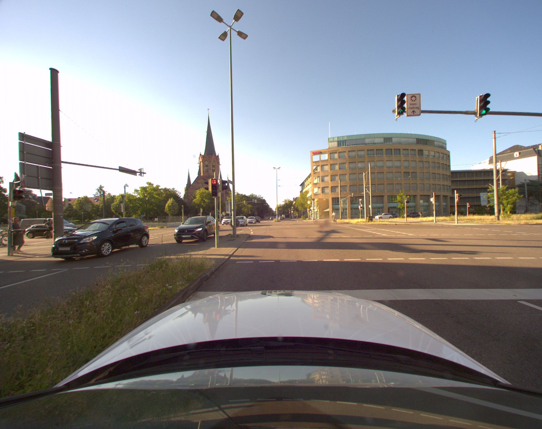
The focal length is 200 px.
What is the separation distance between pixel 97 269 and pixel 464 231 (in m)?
20.7

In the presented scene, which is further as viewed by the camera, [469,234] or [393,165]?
[393,165]

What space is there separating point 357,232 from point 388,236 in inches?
107

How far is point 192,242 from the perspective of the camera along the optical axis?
12.2 metres

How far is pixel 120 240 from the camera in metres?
9.47

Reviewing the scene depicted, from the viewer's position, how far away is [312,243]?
10.2m

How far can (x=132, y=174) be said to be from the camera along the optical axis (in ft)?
66.4

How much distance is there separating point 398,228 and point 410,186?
55.2 meters

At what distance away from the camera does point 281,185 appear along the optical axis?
102ft

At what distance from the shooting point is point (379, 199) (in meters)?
62.0

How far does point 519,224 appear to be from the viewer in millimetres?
18888

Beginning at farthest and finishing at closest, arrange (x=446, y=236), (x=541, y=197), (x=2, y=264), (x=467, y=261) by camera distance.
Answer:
(x=541, y=197) → (x=446, y=236) → (x=2, y=264) → (x=467, y=261)

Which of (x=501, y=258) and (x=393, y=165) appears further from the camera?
(x=393, y=165)

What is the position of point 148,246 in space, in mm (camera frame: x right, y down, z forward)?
(-7203, 1870, 11599)

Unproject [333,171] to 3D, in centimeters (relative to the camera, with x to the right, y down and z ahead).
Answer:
(1835, -1309, 6380)

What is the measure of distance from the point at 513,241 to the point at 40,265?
67.6 feet

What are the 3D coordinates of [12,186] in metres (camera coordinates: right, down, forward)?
(-12.73, -1.30, 9.82)

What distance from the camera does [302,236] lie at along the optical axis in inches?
515

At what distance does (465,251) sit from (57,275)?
44.6 ft

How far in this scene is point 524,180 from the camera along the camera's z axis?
2945 inches

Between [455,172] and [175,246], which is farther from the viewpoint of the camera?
[455,172]

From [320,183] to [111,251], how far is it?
201 feet

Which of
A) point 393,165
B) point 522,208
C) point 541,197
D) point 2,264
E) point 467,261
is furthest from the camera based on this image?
point 522,208
